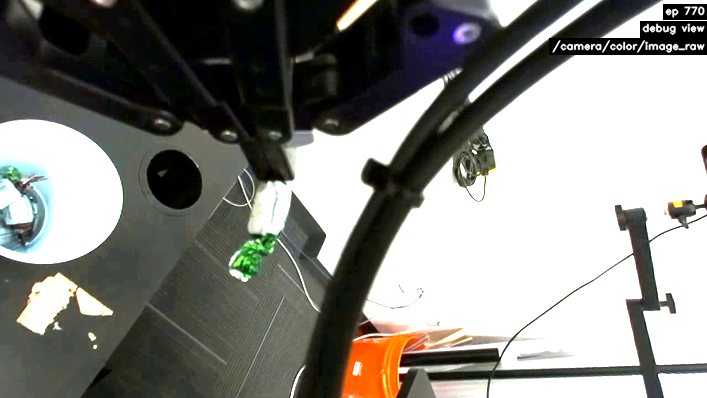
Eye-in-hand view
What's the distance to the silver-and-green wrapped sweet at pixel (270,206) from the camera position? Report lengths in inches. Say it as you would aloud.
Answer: six inches
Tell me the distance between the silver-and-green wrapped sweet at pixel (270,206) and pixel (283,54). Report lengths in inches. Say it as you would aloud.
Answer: three inches
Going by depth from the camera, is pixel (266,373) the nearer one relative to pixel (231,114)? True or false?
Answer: false
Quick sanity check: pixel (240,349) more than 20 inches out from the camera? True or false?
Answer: true
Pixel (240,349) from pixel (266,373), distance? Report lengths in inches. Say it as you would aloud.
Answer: six inches
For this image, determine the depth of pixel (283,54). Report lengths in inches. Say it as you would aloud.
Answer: three inches
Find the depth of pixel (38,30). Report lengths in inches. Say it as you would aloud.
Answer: four inches
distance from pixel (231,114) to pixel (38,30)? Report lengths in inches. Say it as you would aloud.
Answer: two inches
